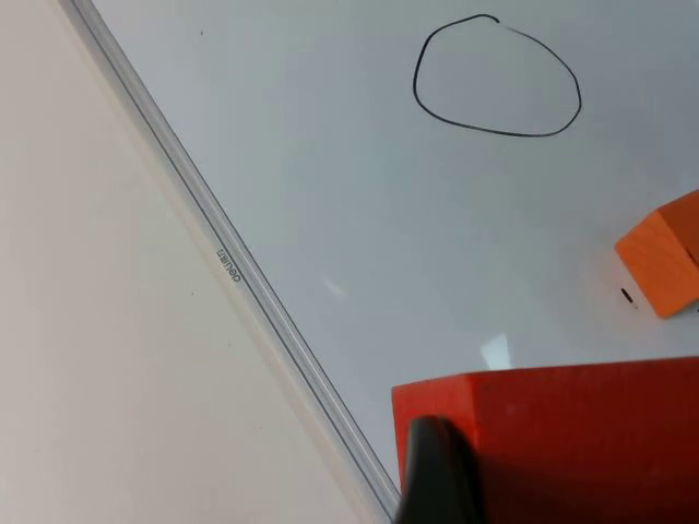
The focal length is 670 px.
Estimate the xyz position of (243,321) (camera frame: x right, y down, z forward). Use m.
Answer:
(-0.061, 0.026, 0.368)

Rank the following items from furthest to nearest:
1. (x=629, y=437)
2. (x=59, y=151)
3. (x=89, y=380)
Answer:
(x=59, y=151) > (x=89, y=380) > (x=629, y=437)

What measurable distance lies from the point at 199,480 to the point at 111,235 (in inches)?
5.75

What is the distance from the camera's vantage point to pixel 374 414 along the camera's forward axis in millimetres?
352

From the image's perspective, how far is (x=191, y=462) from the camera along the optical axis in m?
0.339

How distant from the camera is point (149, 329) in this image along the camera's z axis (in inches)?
14.29

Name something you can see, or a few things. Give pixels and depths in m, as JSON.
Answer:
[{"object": "orange cube", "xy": [666, 268], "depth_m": 0.363}, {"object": "red cube", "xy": [556, 437], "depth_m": 0.110}]

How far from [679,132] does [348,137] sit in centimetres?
21.4

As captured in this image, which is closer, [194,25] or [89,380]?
[89,380]

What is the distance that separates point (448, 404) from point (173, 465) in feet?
0.823

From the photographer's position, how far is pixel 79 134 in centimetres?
40.3

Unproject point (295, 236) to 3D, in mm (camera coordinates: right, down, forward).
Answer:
(-33, -22, 386)

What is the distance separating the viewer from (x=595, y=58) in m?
0.451

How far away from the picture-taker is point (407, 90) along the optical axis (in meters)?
0.429

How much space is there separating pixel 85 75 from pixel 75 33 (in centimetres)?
3.3

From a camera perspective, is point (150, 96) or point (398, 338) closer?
point (398, 338)

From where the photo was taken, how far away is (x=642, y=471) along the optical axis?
109mm

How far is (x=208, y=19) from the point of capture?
43.9 centimetres
